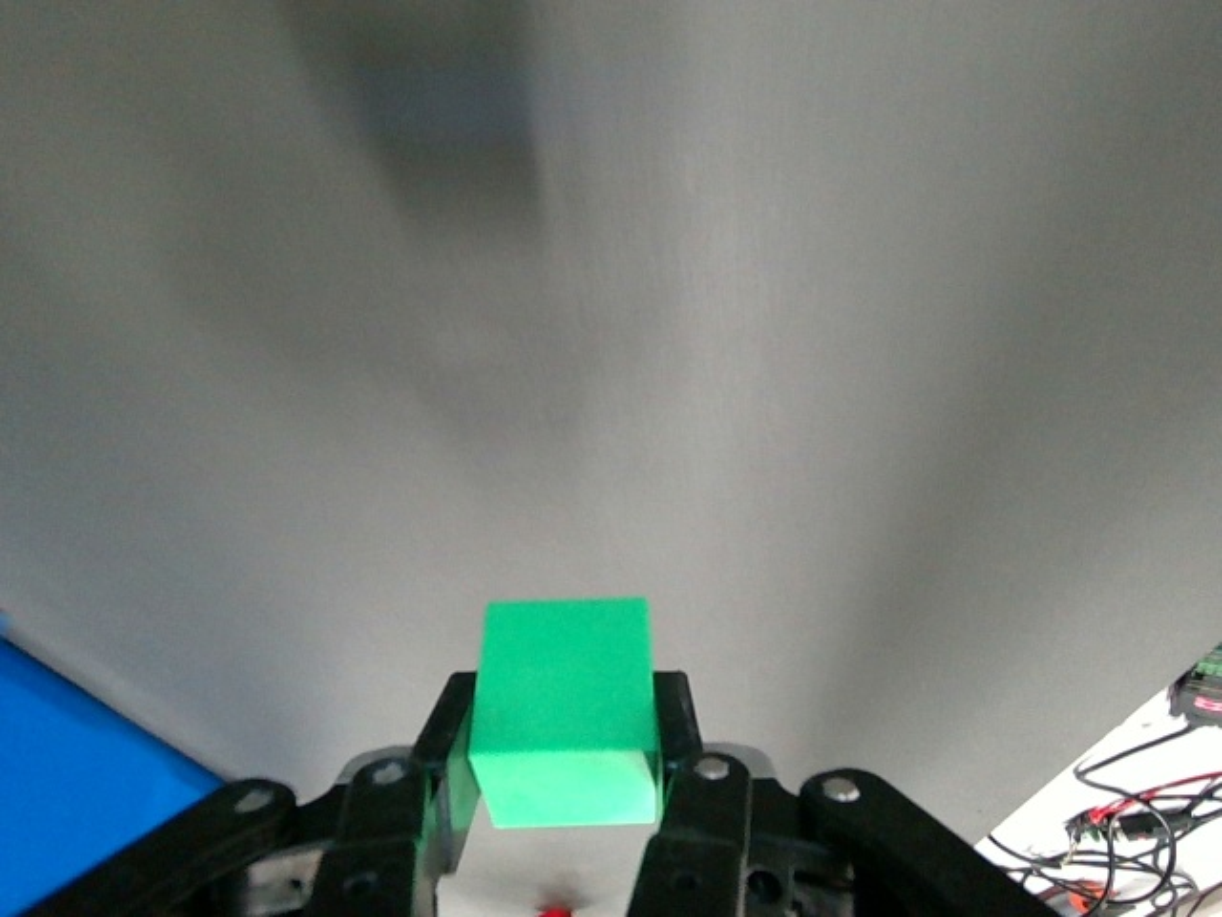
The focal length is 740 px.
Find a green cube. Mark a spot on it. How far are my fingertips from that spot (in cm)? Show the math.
Where the fingertips would meet: pixel (570, 746), depth ≈ 16.4 cm
Green cube: pixel (562, 753), depth ≈ 13.1 cm
Forward = object depth - fingertip depth = 13.1 - 16.4 = -3.3 cm
Right of the fingertips ≈ 0.1 cm
Down from the fingertips ≈ -1.1 cm
Total distance = sqrt(forward^2 + right^2 + down^2) = sqrt((-3.3)^2 + 0.1^2 + (-1.1)^2) = 3.5 cm
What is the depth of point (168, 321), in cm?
22.3
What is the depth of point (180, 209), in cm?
19.6
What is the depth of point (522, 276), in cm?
21.5
